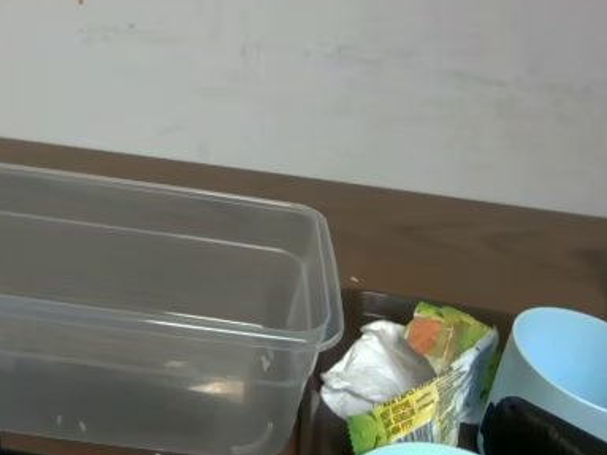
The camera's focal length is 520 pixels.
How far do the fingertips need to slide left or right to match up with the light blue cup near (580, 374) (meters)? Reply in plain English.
The lateral shift required before the jaws line up with the light blue cup near (580, 374) is 0.186 m right.

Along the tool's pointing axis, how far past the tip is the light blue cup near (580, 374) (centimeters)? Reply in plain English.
Along the gripper's pointing direction, the light blue cup near (580, 374) lies ahead of the fingertips by 15.0 cm.

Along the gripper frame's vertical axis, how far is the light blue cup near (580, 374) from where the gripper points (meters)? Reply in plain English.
For the arm to point straight at the light blue cup near (580, 374), its up/down shift in the tool frame is 0.115 m down.

